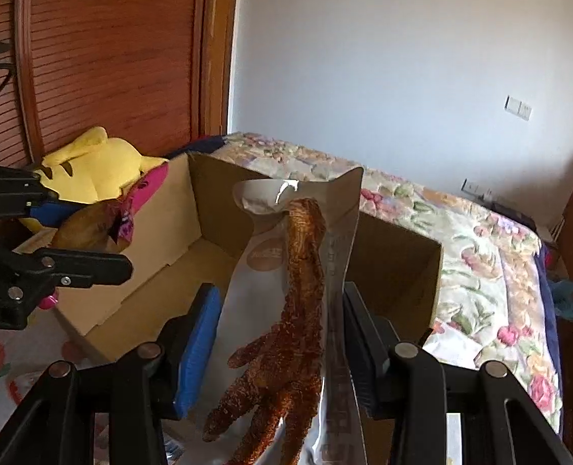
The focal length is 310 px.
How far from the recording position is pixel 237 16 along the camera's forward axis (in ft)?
5.427

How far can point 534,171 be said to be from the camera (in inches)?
52.23

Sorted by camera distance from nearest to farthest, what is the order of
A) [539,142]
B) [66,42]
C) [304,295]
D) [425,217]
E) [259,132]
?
[304,295]
[66,42]
[425,217]
[539,142]
[259,132]

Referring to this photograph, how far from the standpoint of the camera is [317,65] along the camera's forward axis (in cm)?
163.7

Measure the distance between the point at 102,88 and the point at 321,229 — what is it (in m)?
0.871

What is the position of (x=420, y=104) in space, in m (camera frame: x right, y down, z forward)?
(0.734, -0.686, 1.493)

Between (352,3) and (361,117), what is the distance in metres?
0.675

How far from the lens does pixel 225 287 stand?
33.0 centimetres

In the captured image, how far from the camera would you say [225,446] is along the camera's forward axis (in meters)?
0.079

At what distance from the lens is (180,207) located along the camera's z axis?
33.8 cm

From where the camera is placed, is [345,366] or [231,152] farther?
[231,152]

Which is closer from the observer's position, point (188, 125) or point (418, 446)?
point (418, 446)

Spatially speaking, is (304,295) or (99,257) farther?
(99,257)

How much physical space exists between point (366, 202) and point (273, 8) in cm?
139.2

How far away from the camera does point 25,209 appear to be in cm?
13.8

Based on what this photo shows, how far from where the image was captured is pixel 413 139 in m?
1.614

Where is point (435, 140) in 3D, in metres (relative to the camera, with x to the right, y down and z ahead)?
(0.834, -0.500, 1.555)

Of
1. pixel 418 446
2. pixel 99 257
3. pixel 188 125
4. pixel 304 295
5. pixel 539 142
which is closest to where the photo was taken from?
pixel 418 446

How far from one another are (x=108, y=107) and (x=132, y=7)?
30.8 centimetres

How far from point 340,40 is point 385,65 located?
28.9 cm

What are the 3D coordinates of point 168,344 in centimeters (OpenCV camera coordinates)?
(-3.2, 3.1, 7.8)

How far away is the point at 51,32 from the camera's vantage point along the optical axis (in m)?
0.472

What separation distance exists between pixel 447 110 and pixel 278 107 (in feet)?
3.424
